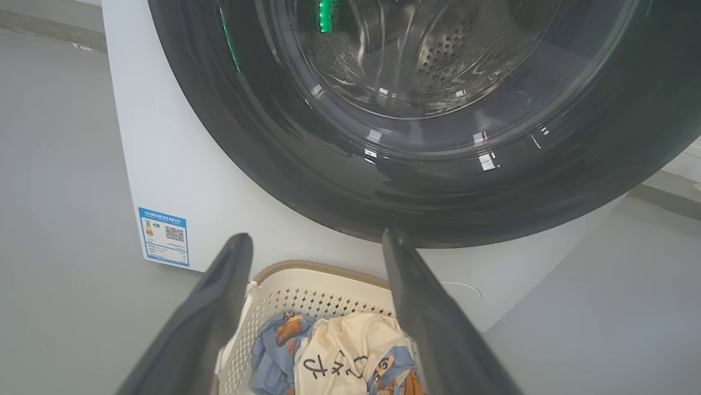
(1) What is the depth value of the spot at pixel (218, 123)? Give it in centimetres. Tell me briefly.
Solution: Estimated at 32.5 cm.
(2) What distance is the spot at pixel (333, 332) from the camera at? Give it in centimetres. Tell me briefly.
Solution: Looks like 43.1 cm.
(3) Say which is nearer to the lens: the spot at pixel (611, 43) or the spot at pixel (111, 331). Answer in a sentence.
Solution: The spot at pixel (611, 43) is nearer the lens.
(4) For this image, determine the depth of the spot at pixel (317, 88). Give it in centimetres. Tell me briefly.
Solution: Around 35.4 cm.
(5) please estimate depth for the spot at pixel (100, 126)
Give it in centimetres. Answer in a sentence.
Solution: It's 78.3 cm away.
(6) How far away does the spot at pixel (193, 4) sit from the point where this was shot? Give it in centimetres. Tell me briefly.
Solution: 26.5 cm, roughly.
